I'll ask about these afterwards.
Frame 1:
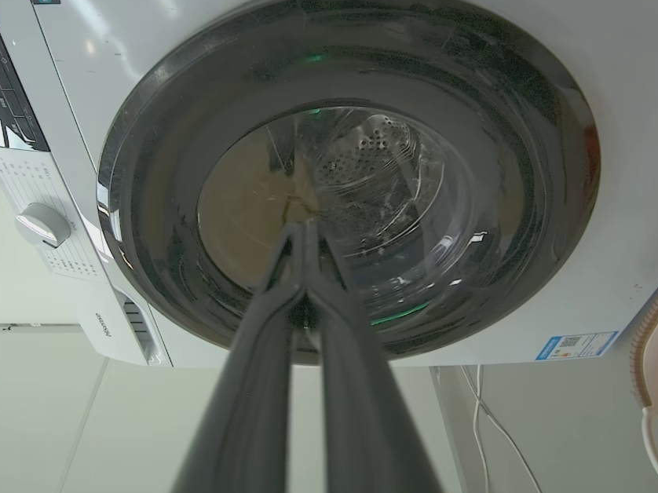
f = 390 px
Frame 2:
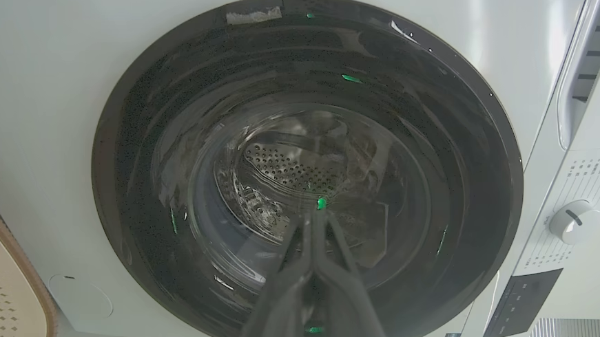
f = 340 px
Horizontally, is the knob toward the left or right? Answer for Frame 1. Left.
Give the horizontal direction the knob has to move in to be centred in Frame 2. Left.
